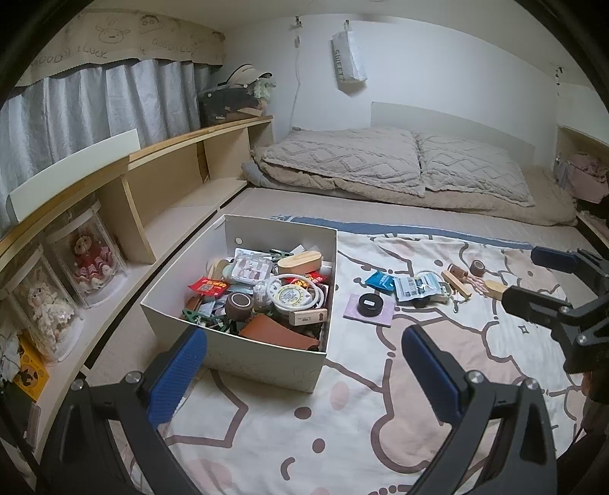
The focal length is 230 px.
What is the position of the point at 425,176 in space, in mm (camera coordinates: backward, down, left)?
(-858, -361, -530)

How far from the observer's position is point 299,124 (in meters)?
1.16

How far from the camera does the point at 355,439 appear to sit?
23.5cm

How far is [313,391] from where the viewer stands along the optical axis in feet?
0.99

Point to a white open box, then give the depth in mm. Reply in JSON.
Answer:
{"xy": [243, 354], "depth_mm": 268}

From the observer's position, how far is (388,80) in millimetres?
899

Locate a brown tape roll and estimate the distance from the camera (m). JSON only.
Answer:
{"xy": [477, 268], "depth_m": 0.478}

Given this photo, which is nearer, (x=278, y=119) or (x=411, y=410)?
(x=411, y=410)

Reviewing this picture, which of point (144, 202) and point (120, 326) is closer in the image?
point (120, 326)

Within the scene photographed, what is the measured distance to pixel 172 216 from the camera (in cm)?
76.2

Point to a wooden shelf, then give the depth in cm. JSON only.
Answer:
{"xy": [167, 178], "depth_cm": 80.5}

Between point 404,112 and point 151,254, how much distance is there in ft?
4.29

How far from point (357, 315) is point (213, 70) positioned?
4.886ft

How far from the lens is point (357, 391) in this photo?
0.30 m

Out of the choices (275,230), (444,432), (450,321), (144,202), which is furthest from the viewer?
(144,202)

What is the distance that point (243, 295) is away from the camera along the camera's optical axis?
35.4 cm

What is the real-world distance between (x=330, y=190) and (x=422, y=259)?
506mm

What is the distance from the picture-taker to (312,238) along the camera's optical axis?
50.6 centimetres

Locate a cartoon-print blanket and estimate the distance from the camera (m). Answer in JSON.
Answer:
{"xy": [342, 426], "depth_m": 0.254}

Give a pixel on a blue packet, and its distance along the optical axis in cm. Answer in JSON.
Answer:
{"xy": [380, 281], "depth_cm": 48.5}

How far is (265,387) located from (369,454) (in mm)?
177

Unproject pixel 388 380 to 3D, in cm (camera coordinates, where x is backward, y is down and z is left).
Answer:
(-31.1, 18.6, -13.4)

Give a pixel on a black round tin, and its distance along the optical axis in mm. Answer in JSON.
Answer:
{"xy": [370, 304], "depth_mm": 425}
